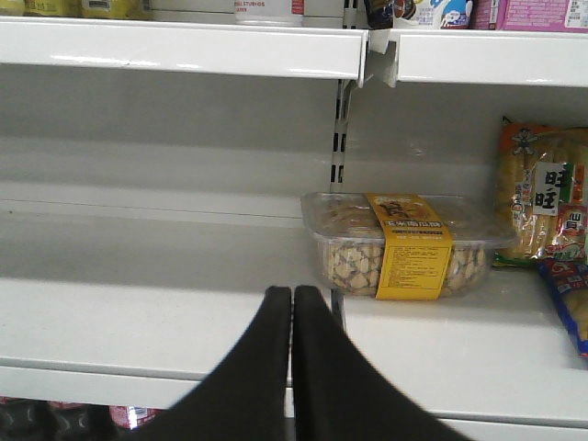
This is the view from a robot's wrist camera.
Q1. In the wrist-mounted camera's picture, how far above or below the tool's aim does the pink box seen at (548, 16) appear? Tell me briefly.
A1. Approximately 7.9 cm up.

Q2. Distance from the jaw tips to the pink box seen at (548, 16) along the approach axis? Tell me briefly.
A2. Still 27.5 cm.

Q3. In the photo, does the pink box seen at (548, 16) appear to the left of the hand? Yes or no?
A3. no

